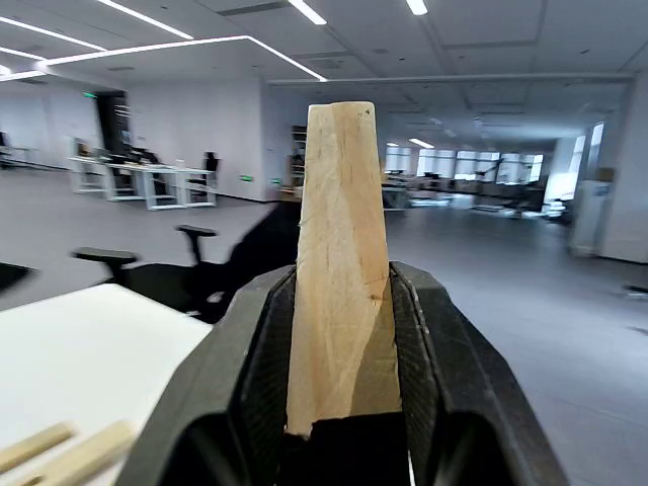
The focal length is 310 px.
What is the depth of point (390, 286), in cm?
9.4
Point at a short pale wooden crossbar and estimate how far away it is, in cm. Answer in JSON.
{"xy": [343, 203], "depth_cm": 10.6}
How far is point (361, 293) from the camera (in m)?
0.09
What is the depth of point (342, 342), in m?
0.09
